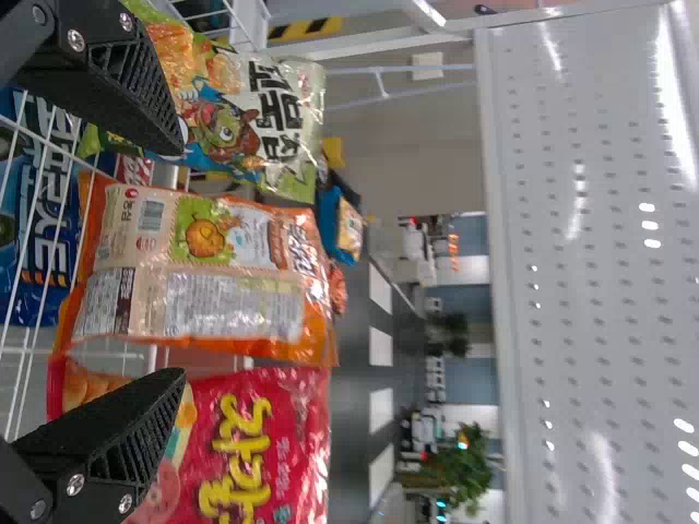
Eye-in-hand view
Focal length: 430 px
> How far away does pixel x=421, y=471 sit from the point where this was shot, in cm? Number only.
742.2
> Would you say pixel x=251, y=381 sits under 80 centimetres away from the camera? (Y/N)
Y.
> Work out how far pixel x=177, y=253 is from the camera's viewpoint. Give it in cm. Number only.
34.9
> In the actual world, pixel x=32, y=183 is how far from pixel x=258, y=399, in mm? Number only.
281
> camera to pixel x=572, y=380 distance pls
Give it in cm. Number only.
34.3
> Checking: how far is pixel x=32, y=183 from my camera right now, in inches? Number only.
15.1
